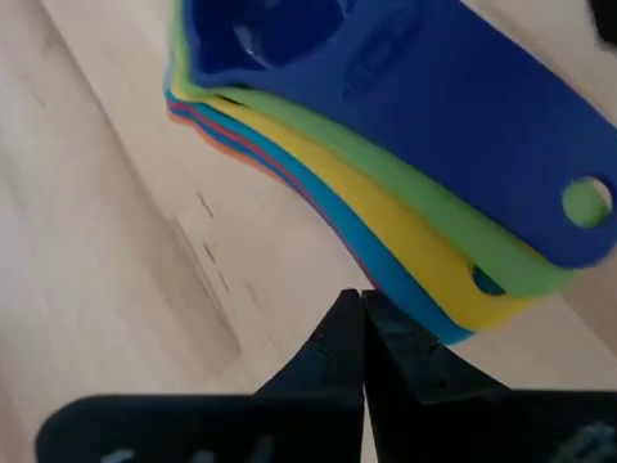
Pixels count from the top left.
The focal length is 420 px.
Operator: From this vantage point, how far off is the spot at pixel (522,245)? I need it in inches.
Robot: 3
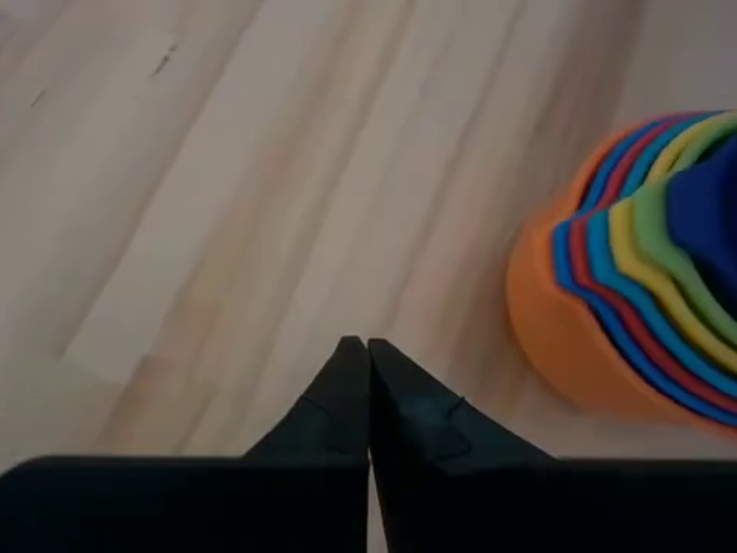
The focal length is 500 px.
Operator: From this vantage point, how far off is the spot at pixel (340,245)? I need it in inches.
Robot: 7
